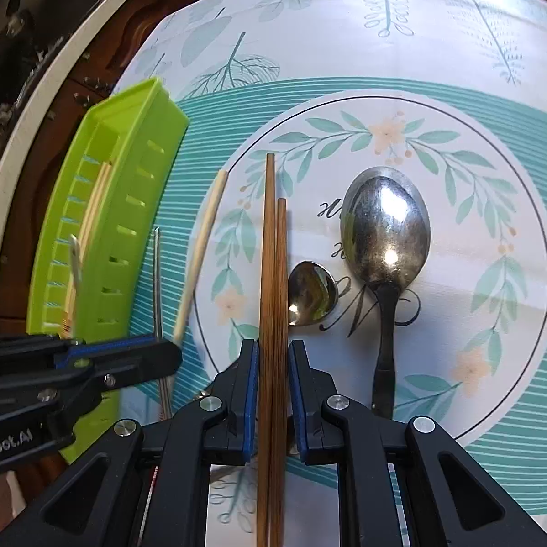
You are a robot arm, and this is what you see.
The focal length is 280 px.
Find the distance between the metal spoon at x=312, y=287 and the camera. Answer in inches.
Close to 4.9 in.

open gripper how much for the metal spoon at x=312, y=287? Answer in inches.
About 0.9 in, judging by the image.

